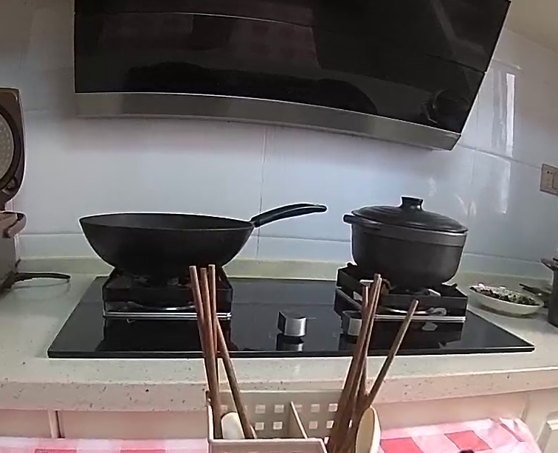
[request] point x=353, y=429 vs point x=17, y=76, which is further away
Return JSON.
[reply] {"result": "point x=17, y=76"}
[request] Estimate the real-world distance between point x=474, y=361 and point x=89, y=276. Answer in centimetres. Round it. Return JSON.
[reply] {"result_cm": 82}
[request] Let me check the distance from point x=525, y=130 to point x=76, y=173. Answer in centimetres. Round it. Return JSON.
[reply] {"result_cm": 128}
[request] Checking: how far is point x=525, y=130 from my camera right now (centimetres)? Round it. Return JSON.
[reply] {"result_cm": 127}
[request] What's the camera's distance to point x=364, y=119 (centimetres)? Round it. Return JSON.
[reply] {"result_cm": 104}
